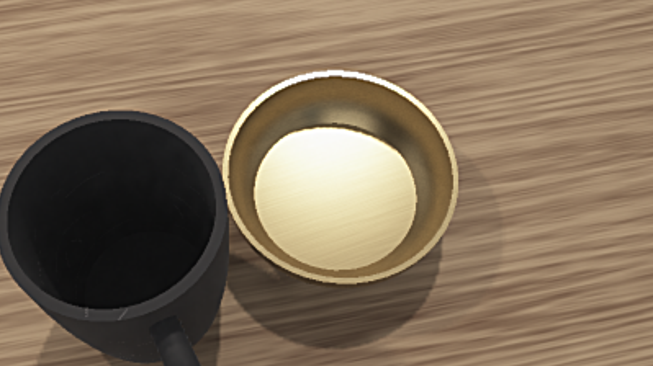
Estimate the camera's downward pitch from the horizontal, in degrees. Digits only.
64
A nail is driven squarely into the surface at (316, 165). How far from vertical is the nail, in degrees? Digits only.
0
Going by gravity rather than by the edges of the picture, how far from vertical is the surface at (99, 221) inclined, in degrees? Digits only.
6
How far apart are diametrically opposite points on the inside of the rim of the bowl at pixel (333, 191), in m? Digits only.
0.09
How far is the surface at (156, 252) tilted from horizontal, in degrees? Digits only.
0
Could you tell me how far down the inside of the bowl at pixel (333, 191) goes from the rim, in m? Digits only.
0.02
